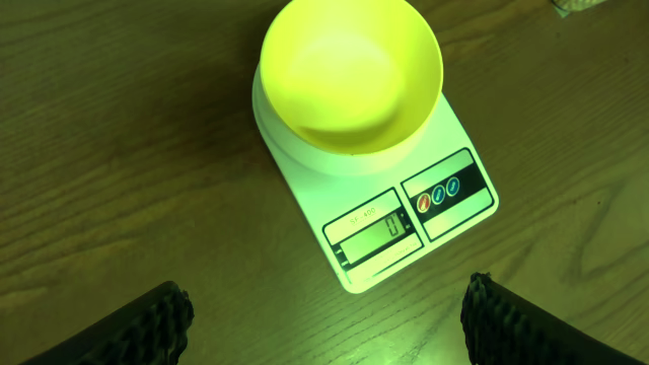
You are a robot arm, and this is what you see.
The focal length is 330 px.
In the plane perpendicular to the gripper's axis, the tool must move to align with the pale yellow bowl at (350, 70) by 2 cm to the right and 4 cm up.
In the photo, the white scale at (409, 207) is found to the right of the gripper.
